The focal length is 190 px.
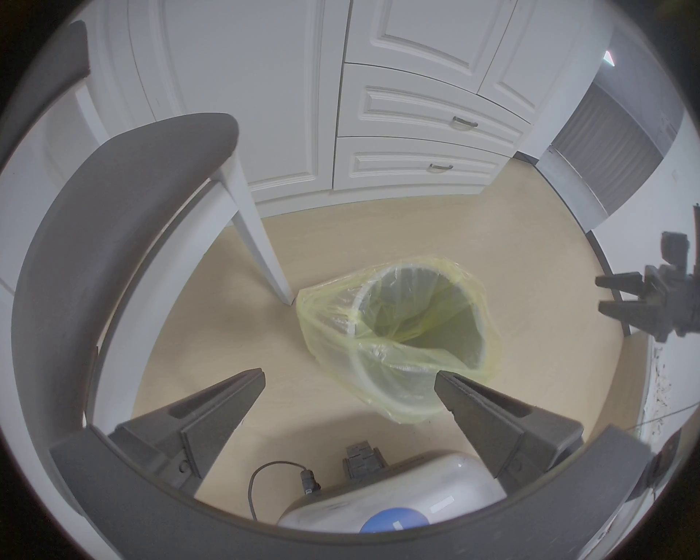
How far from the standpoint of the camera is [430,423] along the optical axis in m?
0.403

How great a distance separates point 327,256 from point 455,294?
379mm

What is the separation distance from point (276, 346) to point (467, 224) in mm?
848

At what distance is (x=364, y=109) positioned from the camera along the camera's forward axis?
0.355 metres

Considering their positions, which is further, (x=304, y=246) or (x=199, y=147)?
(x=304, y=246)

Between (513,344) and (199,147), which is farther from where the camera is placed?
(513,344)

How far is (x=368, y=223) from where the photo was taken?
2.104ft

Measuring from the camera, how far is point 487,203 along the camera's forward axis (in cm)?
81.8

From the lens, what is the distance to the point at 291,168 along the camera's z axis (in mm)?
459

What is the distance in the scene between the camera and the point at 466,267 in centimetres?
62.0

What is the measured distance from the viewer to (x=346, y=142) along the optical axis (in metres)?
0.433

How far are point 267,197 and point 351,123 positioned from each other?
0.317 m

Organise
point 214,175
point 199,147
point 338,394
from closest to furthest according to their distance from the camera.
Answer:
point 199,147
point 214,175
point 338,394

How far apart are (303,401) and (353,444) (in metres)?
0.163

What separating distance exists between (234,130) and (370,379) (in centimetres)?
29.8

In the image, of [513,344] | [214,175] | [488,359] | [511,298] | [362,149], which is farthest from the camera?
[511,298]

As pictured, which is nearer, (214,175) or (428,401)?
(214,175)

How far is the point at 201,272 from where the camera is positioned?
0.495m

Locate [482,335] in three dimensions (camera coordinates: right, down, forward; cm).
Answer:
(21.3, 8.8, 25.9)

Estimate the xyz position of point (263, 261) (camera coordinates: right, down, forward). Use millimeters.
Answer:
(-135, -30, 279)

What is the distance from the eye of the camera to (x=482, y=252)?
2.172 feet

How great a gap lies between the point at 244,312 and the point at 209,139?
45.6 centimetres

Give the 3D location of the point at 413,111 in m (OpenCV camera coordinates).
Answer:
(0.167, -0.446, 0.376)
